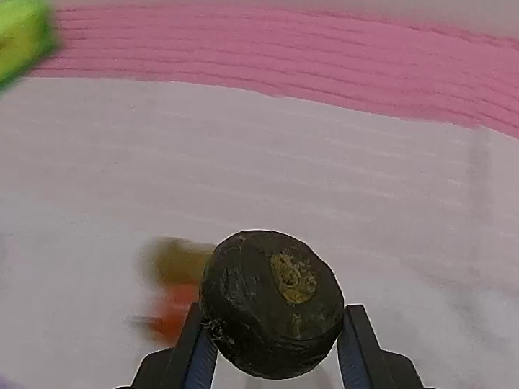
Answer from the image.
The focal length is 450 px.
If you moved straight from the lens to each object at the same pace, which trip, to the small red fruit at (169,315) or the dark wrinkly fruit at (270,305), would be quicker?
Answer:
the dark wrinkly fruit
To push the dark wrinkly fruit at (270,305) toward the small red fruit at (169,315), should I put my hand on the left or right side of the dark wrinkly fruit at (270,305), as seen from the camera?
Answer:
right
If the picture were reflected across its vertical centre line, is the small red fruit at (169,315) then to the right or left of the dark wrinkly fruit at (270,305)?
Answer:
right
